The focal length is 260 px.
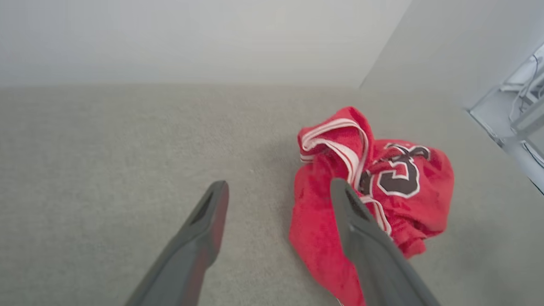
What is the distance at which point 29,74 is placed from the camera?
1.526ft

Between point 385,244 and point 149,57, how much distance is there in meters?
0.57

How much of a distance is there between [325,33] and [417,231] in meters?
0.54

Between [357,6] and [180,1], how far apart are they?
1.312ft

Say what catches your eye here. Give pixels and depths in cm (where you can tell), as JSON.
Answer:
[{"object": "garment", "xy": [401, 194], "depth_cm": 23.2}, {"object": "stand", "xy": [542, 120]}]

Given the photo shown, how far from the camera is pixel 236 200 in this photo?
11.62 inches

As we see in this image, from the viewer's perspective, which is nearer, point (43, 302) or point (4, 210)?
point (43, 302)

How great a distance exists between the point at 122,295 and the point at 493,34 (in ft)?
4.39

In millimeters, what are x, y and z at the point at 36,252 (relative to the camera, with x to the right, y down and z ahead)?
(-201, 85, 224)

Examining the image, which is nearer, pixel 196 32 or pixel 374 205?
pixel 374 205

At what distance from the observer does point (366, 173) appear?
0.836 feet

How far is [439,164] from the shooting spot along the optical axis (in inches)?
10.91

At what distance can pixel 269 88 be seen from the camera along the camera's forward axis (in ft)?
1.54

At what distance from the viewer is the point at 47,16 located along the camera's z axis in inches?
15.95

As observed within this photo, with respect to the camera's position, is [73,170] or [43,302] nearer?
[43,302]

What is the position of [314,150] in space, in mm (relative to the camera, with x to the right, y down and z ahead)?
(47, -3, 279)

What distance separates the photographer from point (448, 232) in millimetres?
352

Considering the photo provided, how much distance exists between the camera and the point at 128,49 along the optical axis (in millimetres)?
491
